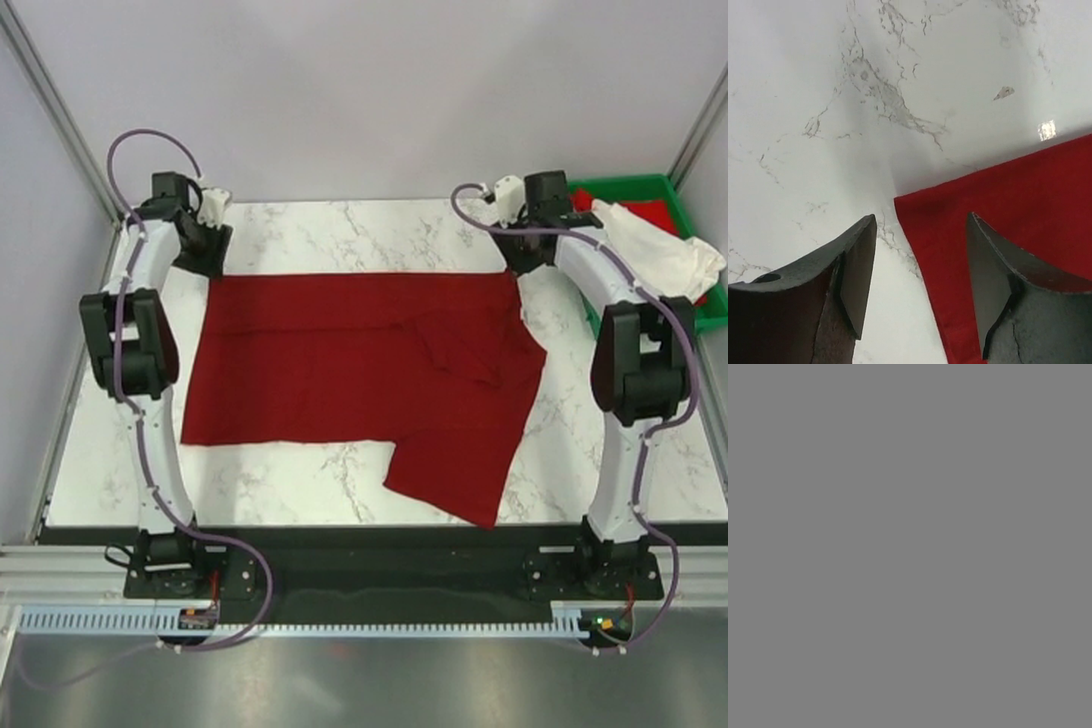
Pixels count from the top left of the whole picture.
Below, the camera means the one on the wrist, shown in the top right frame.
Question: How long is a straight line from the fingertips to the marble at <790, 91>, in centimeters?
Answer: I'd put it at 10.2 cm.

